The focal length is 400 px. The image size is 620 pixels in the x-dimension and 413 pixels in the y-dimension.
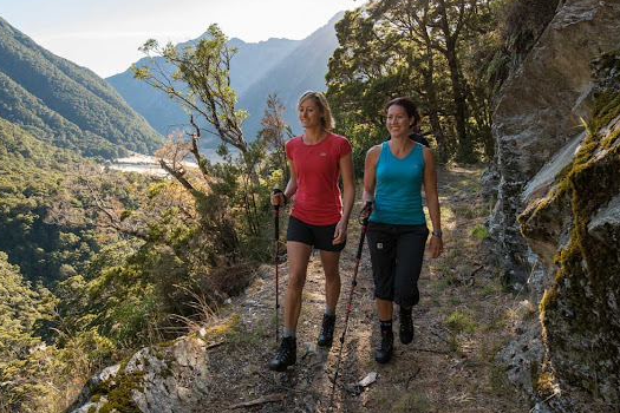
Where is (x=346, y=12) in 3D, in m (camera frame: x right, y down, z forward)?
(2.10, -11.36, 23.07)

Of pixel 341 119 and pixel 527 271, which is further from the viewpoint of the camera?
pixel 341 119

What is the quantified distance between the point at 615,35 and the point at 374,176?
2960 mm

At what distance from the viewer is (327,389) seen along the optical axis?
3562mm

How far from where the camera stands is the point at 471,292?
5380 mm

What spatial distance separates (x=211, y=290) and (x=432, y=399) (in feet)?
17.0

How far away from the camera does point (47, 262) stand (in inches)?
2655

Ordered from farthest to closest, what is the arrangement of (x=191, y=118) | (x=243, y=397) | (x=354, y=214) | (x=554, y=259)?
(x=191, y=118) → (x=354, y=214) → (x=243, y=397) → (x=554, y=259)

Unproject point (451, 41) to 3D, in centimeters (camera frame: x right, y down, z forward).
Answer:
(661, -773, 1871)

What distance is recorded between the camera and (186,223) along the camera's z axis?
512 inches

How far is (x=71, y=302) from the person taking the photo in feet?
83.1

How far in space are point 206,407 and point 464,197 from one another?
965cm

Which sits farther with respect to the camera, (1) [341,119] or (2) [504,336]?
(1) [341,119]

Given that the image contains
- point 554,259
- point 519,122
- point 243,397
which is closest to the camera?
point 554,259

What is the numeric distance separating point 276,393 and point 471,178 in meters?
12.9

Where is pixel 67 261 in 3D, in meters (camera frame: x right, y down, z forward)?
(-42.17, 9.50, 67.26)

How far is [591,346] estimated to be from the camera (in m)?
2.28

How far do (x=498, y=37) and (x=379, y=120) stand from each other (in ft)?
41.1

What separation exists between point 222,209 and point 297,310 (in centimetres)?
720

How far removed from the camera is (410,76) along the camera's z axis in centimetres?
2109

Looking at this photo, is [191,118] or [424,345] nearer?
[424,345]

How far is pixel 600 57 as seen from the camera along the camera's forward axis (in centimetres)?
313

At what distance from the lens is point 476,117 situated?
795 inches
